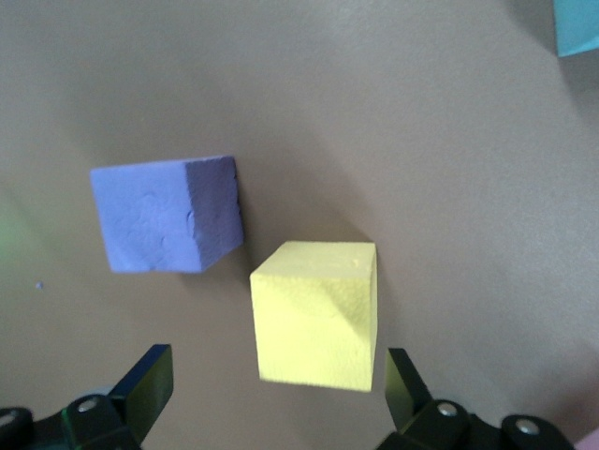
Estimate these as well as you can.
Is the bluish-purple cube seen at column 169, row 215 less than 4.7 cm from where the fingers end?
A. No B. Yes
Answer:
A. No
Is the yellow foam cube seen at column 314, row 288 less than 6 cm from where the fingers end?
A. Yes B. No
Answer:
A. Yes
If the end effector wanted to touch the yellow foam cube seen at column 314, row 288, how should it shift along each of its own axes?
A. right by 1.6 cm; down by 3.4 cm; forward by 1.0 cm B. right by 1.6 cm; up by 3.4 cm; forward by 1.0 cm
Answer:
B. right by 1.6 cm; up by 3.4 cm; forward by 1.0 cm
